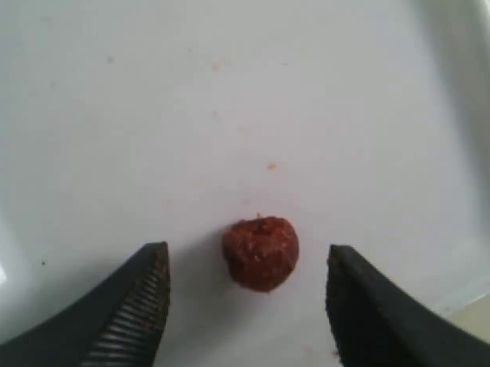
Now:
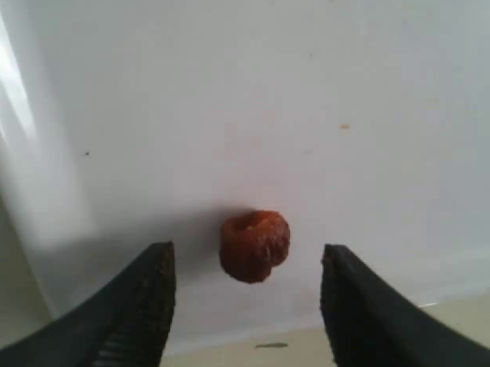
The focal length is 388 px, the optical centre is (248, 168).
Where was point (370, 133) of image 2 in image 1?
[297, 165]
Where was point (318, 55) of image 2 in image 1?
[222, 114]
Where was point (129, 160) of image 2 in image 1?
[83, 257]
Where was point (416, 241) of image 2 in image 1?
[394, 258]
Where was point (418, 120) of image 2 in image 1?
[336, 141]
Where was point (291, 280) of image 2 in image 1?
[284, 338]
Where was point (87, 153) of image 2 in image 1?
[43, 262]
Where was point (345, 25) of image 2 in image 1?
[235, 84]
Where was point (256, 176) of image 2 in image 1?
[207, 237]
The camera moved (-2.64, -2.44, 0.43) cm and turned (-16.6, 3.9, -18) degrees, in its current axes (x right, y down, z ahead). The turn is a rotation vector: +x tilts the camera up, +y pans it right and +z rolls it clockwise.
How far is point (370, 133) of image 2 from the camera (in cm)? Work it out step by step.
In image 1: (297, 165)
Lens distortion: small
With the camera's turn undone = (297, 165) rotated by (16.6, -3.9, 18) degrees = (289, 63)
Shift in x = 289 − 370 = -81 px
Pixels from centre = 289 − 248 = 41 px
Depth = (focal length × move right − pixels from centre × move ahead) ÷ shift = (388 × (-2.64) − 41 × 0.43) ÷ (-81) = (-1024.32 − 17.63) ÷ (-81) = -1041.95 ÷ (-81) = 12.9 cm
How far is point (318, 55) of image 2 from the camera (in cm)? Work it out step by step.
In image 1: (222, 114)
Lens distortion: small
With the camera's turn undone = (222, 114) rotated by (16.6, -3.9, 18) degrees = (231, -18)
Shift in x = 231 − 318 = -87 px
Pixels from centre = 231 − 248 = -17 px
Depth = (focal length × move right − pixels from centre × move ahead) ÷ shift = (388 × (-2.64) − (-17) × 0.43) ÷ (-87) = (-1024.32 − (-7.31)) ÷ (-87) = -1017.01 ÷ (-87) = 11.7 cm
